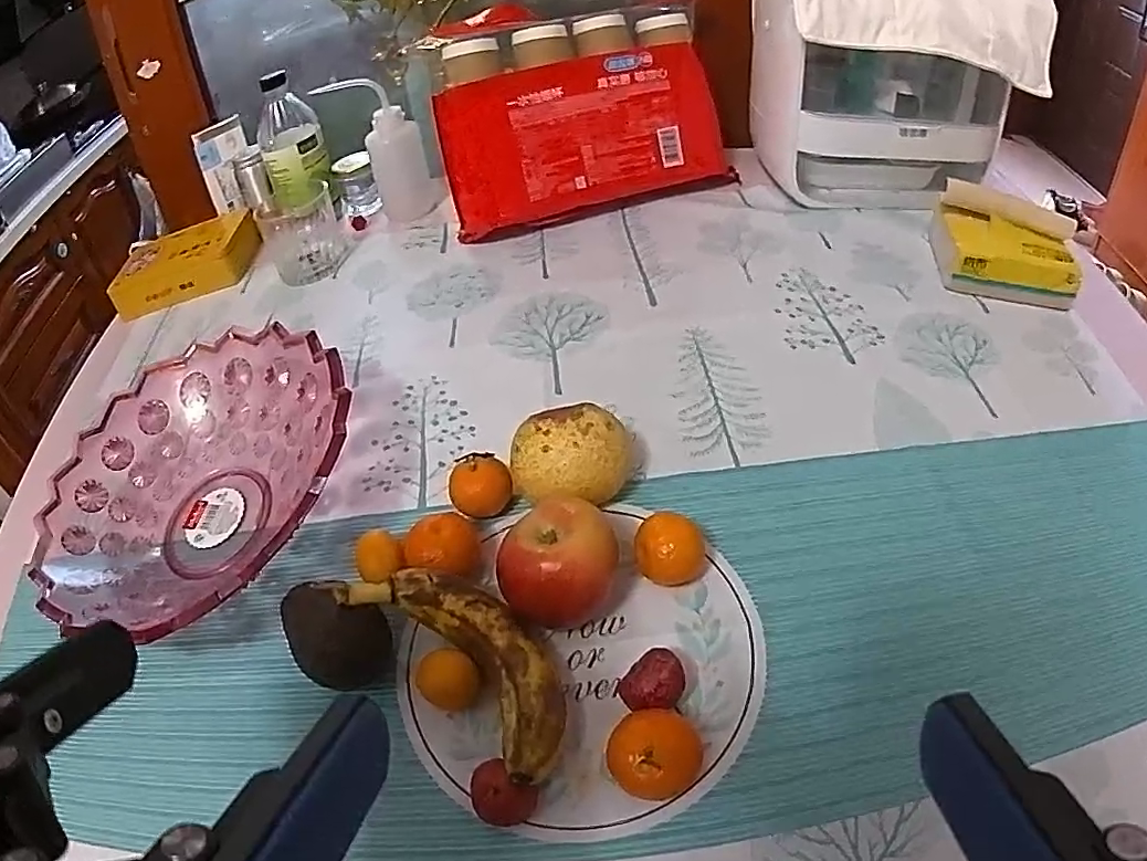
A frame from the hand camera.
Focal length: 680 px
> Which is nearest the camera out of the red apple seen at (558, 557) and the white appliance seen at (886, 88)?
The red apple
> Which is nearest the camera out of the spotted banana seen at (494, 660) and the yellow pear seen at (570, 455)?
The spotted banana
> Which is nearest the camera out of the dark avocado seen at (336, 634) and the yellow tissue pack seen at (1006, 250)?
The dark avocado
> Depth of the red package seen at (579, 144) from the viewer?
Approx. 57.9 centimeters
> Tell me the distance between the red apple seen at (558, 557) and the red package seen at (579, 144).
Approx. 44.4 centimeters
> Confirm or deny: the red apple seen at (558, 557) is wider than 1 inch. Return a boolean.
True
